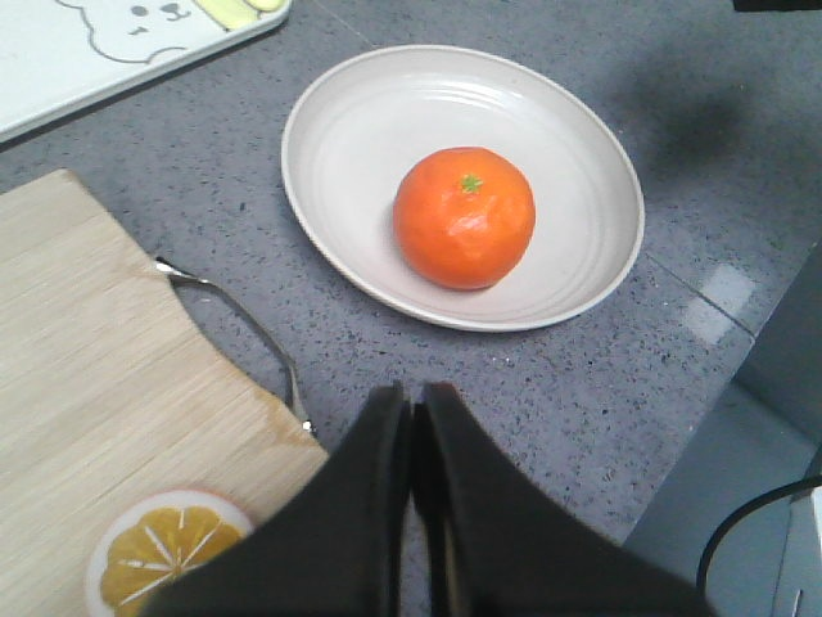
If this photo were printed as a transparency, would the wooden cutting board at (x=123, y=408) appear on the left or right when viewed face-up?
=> left
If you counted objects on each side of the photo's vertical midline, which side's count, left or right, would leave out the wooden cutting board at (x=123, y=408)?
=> right
